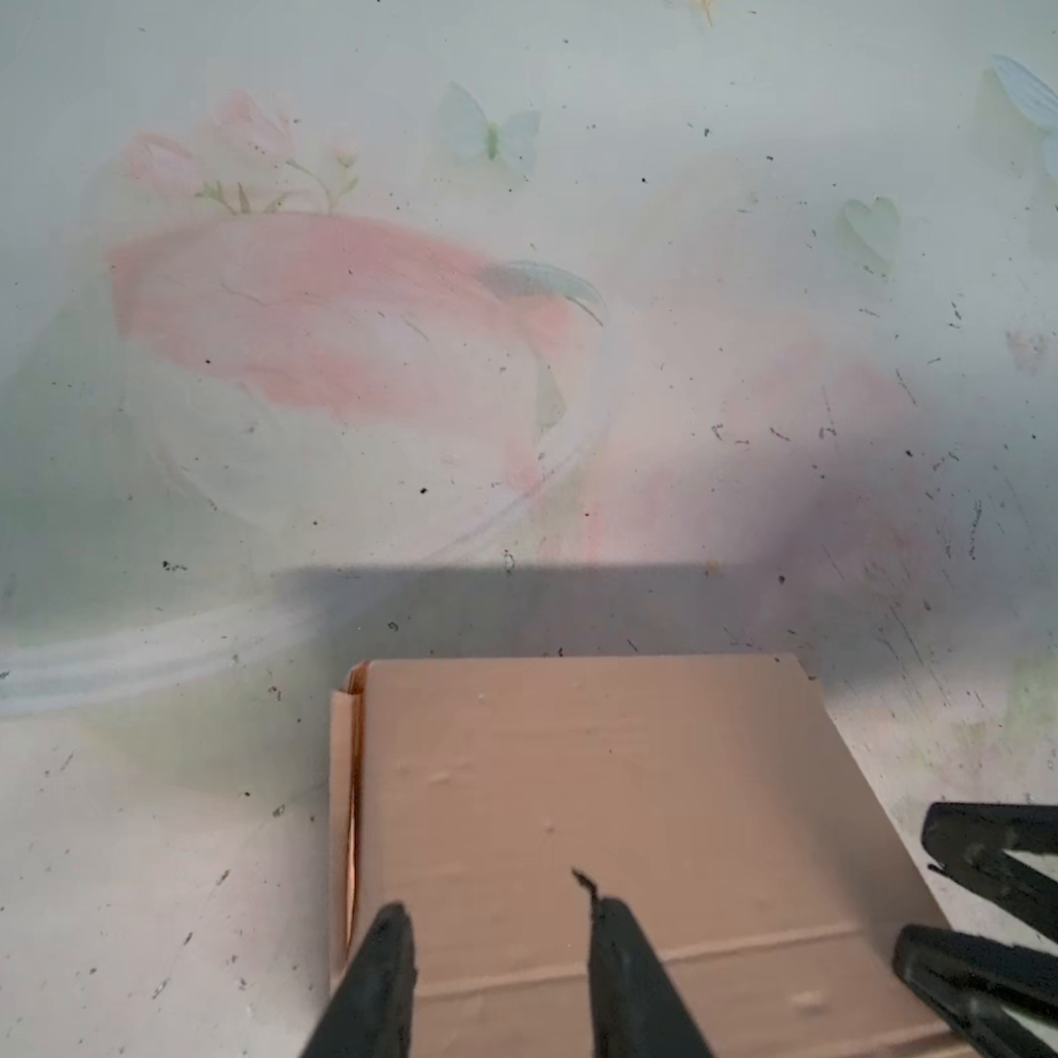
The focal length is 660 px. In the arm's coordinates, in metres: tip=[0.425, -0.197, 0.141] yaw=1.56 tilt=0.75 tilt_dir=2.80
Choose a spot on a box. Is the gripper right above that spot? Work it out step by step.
Box: pixel (671, 774)
Spot straight below the gripper: (412, 854)
Offset right in the picture: about 0.071 m
Offset up in the picture: about 0.013 m
Picture right, in the arm's axes = (cos(yaw), sin(yaw)) = (cos(1.56), sin(1.56)) = (0.011, 1.000)
Picture up, in the arm's axes = (-sin(yaw), cos(yaw)) = (-1.000, 0.011)
Move = offset right * picture right + offset up * picture up = 0.071 * (0.011, 1.000) + 0.013 * (-1.000, 0.011) = (-0.012, 0.071) m
Goal = tip + move = (0.425, -0.197) + (-0.012, 0.071) = (0.413, -0.126) m
Length of the move = sqrt((-0.012)^2 + 0.071^2) = 0.072 m
Lined up (within 0.02 m)? 0.072 >= 0.02, so no
